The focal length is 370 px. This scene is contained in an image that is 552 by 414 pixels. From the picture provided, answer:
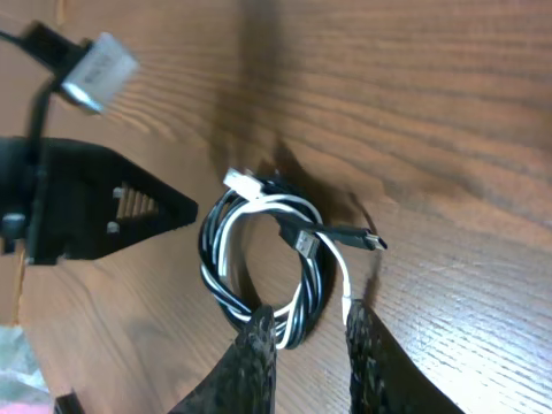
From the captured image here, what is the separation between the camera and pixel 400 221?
0.197 metres

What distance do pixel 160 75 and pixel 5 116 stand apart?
450 mm

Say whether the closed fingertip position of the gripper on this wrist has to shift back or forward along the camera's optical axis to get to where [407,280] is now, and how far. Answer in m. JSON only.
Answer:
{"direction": "forward", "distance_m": 0.098}

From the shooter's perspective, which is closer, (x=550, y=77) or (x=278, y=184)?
(x=550, y=77)

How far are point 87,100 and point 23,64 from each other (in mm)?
603

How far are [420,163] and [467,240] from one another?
0.151ft

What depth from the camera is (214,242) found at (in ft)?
0.906

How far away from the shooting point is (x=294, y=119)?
260 millimetres

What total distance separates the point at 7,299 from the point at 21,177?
0.752 m

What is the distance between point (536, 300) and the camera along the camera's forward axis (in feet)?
0.490

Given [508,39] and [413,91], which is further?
[413,91]

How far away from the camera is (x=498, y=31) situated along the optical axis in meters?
0.166

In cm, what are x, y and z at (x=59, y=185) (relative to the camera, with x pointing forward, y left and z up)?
(20.1, 11.2, 1.1)

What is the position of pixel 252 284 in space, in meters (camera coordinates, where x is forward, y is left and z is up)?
(0.282, 0.017, -0.058)

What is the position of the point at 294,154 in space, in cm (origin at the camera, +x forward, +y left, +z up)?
(25.8, -1.4, 3.6)

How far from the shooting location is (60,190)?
202 millimetres

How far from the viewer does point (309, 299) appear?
8.80 inches

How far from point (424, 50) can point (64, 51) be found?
0.201 m

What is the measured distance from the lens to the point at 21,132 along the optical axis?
2.334ft

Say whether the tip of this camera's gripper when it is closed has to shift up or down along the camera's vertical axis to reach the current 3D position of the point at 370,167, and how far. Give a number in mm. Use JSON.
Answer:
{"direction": "up", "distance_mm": 57}

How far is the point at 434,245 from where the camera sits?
0.183 meters

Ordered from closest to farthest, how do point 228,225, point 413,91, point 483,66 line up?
point 483,66 → point 413,91 → point 228,225

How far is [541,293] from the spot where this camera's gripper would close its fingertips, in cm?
11.8

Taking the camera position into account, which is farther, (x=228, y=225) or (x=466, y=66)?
(x=228, y=225)

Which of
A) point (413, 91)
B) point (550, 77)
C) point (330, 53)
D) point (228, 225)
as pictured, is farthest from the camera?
point (228, 225)

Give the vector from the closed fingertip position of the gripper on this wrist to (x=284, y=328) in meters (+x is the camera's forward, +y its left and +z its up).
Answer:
(0.143, 0.001, -0.043)

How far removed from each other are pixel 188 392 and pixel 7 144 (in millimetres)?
245
